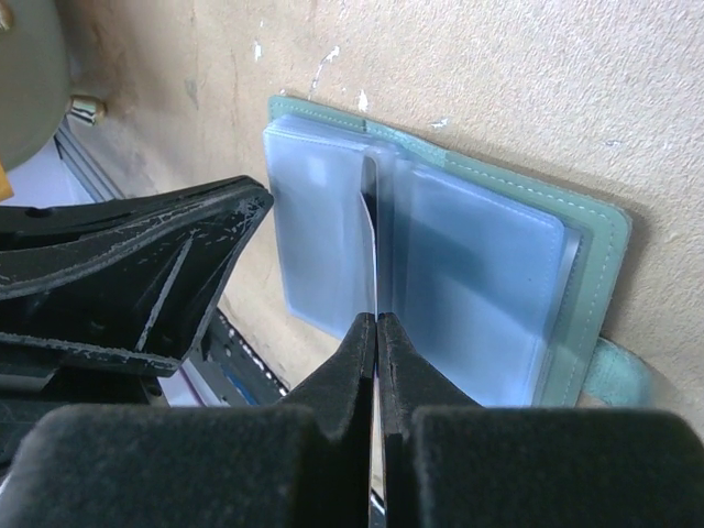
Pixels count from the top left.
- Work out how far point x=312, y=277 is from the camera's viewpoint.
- 8.7 inches
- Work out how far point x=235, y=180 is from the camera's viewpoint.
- 7.9 inches
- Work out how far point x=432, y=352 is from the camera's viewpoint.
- 7.2 inches
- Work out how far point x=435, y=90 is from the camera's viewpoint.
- 5.9 inches
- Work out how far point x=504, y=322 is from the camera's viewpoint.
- 5.9 inches
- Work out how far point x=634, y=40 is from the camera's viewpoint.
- 4.0 inches
